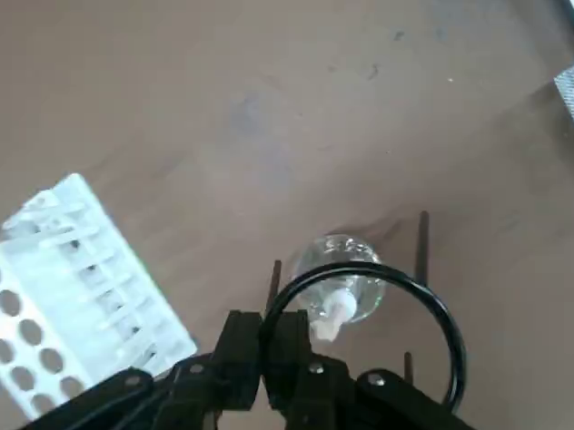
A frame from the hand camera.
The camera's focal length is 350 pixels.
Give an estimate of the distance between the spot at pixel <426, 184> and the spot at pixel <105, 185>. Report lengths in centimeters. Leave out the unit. 30.8
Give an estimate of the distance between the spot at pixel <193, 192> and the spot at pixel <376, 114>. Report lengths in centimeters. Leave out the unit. 18.4
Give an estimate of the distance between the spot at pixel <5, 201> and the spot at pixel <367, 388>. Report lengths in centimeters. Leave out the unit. 42.4
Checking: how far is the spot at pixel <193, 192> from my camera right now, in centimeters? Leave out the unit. 34.1
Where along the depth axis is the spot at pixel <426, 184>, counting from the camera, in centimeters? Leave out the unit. 31.2
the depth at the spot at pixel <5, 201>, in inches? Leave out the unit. 14.5
